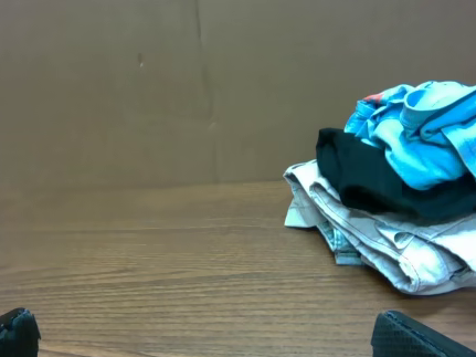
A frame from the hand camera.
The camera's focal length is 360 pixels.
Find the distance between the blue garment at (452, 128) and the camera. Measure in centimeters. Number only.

29.9

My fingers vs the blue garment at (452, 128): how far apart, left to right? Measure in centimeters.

20.7 right

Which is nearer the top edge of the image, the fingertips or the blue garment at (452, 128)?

the blue garment at (452, 128)

